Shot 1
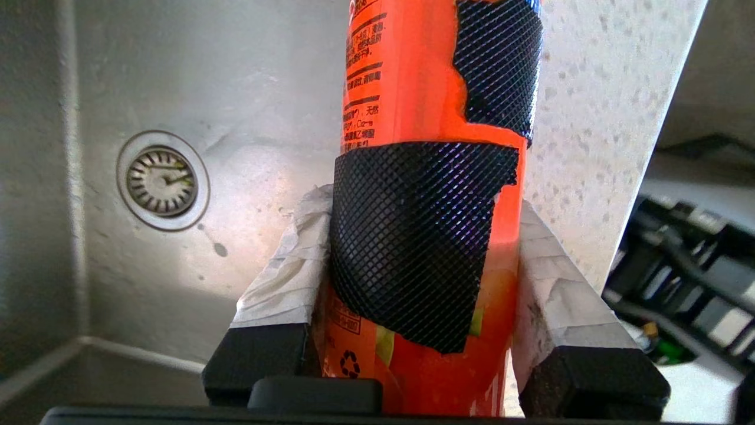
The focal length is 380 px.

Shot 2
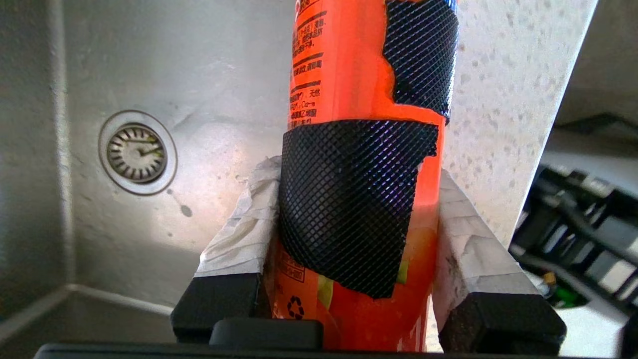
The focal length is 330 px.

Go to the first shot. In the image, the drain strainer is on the left.
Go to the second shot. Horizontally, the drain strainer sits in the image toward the left.
